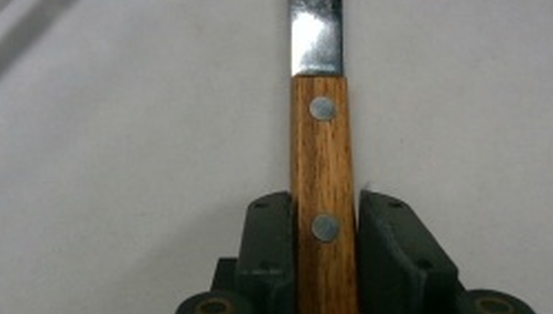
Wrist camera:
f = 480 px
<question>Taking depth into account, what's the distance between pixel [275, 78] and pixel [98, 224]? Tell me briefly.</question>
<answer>~5.6 cm</answer>
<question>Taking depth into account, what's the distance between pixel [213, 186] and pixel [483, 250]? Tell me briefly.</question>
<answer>~6.6 cm</answer>
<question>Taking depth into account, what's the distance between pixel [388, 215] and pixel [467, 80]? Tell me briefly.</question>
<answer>~5.8 cm</answer>
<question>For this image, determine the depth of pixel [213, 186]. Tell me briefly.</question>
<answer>11.6 cm from the camera.</answer>
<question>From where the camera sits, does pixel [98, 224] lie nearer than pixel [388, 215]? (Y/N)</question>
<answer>N</answer>
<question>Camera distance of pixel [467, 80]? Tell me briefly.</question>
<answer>Approximately 12.6 cm.</answer>
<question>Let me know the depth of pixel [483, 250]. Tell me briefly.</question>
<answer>11.2 cm, roughly.</answer>
